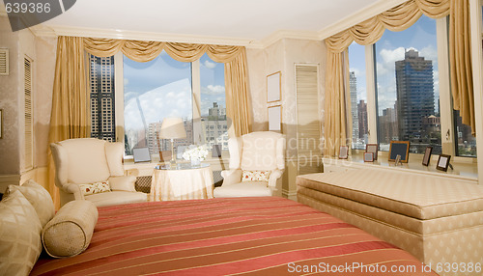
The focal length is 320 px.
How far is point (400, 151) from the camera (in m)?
3.885
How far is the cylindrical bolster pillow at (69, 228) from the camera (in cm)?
140.2
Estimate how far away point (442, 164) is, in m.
3.156
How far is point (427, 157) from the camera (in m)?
3.483
